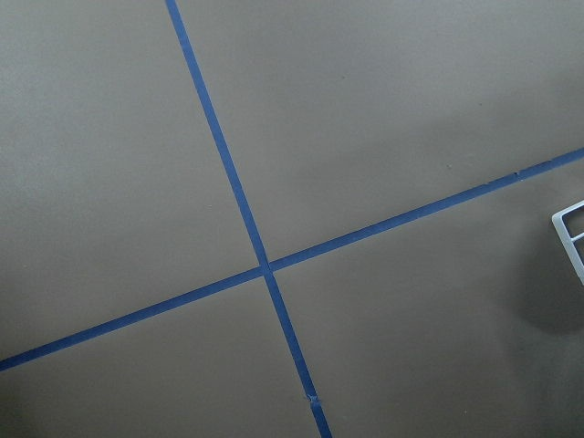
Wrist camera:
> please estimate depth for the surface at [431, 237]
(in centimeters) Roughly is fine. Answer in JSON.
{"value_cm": 42}
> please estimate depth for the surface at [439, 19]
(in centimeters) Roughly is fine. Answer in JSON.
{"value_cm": 44}
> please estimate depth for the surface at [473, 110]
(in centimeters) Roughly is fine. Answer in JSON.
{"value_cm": 43}
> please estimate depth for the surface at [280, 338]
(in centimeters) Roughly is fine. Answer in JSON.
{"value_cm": 42}
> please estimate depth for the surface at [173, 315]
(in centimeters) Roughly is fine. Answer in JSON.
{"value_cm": 42}
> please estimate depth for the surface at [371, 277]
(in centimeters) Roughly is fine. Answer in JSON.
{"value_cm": 42}
